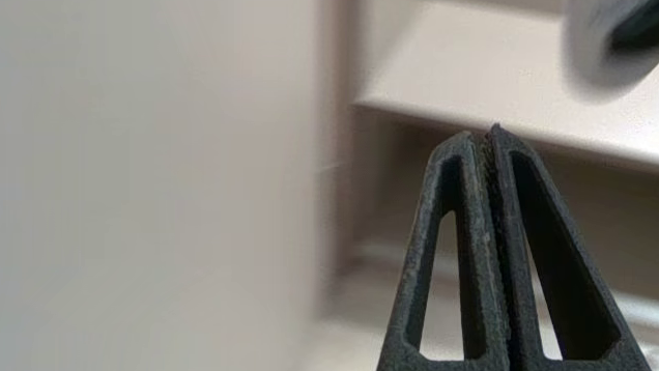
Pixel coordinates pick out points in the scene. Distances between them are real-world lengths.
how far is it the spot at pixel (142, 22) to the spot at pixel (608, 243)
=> ~107.2 cm
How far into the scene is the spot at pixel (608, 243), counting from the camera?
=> About 129.6 cm.
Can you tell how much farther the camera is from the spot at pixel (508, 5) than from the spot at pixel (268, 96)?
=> By about 62.7 cm.
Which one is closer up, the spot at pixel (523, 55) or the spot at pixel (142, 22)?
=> That's the spot at pixel (142, 22).
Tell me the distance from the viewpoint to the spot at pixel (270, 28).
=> Maybe 73.3 cm.
